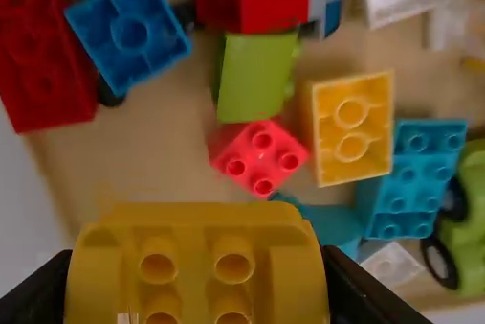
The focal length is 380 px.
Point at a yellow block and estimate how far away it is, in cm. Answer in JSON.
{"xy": [196, 283], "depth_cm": 8.2}
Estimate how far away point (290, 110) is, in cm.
17.2
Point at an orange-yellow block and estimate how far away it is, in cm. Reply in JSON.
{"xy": [349, 129], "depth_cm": 16.0}
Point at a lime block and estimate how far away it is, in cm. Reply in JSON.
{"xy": [253, 82], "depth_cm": 14.0}
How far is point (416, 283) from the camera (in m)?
0.229
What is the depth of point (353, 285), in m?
0.070
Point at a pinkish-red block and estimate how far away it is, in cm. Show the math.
Position in the image: (258, 157)
Opposite edges: (230, 177), (281, 127)
Span in the image = √((281 - 230)² + (177 - 127)²) = 71 px
Real span ≈ 3.1 cm
Depth = focal length × real span / span in the image = 380 × 3.1 / 71 = 16.6 cm
